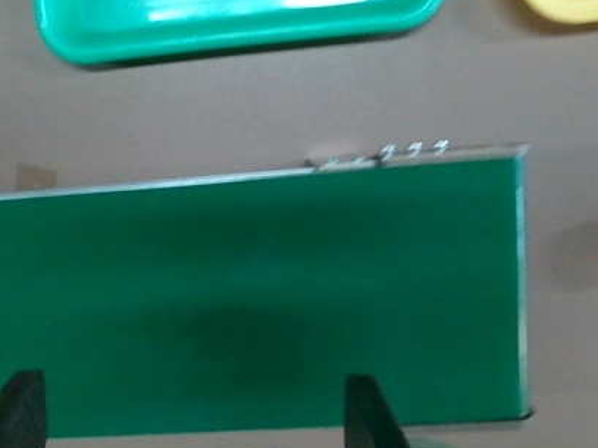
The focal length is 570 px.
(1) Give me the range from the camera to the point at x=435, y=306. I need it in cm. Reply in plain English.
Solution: From the lens, the point at x=435, y=306 is about 33.0 centimeters away.
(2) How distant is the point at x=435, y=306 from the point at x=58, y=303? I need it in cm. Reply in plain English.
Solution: The estimated distance from the point at x=435, y=306 to the point at x=58, y=303 is 21.5 centimeters.
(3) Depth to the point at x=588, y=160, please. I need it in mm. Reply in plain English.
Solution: The camera sees the point at x=588, y=160 at a depth of 386 millimeters.
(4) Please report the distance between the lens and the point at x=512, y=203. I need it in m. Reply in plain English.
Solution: The point at x=512, y=203 sits 0.322 meters from the camera.
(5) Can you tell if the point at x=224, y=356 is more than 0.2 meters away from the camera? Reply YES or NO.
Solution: YES
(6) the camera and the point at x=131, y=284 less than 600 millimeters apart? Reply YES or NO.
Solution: YES
